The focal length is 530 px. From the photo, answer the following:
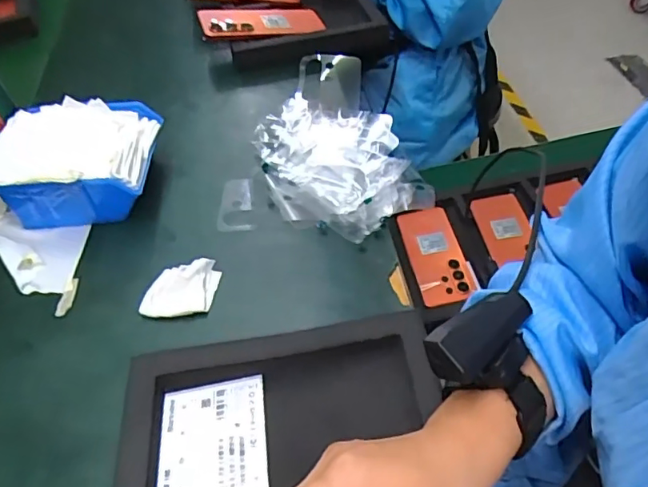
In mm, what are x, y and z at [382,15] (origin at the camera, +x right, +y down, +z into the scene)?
(86, -341, 757)

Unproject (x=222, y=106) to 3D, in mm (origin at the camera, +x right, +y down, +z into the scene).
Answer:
(-122, -168, 650)

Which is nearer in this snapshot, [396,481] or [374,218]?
[396,481]

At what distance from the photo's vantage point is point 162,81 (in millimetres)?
668

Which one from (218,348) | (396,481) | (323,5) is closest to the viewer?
(396,481)

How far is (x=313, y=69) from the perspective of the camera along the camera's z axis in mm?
623

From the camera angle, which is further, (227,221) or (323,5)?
(323,5)

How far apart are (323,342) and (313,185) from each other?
0.628ft

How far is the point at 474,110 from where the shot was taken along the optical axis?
0.982 m

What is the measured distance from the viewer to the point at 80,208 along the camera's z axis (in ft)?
1.699

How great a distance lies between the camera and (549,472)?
0.415 m

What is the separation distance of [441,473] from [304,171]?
1.133ft

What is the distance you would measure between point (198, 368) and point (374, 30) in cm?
49.4

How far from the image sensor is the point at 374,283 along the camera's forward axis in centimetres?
47.6

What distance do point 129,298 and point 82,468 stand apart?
13.8 cm

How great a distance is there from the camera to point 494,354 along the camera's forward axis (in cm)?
31.1

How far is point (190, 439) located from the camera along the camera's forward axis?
15.54 inches

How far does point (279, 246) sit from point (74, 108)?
247 millimetres

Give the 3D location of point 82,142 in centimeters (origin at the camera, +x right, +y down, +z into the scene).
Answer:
(-22.6, -9.8, 52.4)

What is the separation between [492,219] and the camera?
770 millimetres

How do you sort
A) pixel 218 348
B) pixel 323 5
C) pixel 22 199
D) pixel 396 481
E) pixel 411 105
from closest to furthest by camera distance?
pixel 396 481 < pixel 218 348 < pixel 22 199 < pixel 323 5 < pixel 411 105

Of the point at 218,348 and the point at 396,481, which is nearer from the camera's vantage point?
the point at 396,481

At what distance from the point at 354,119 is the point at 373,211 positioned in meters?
0.126
